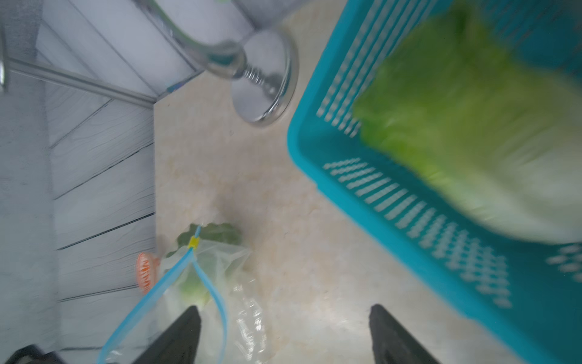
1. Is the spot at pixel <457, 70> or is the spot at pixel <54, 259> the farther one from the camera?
The spot at pixel <54, 259>
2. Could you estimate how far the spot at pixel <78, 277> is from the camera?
About 560 millimeters
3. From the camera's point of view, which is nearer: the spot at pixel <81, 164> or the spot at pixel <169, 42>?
The spot at pixel <169, 42>
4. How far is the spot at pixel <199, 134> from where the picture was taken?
About 501 millimeters
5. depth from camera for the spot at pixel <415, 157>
About 164 millimeters
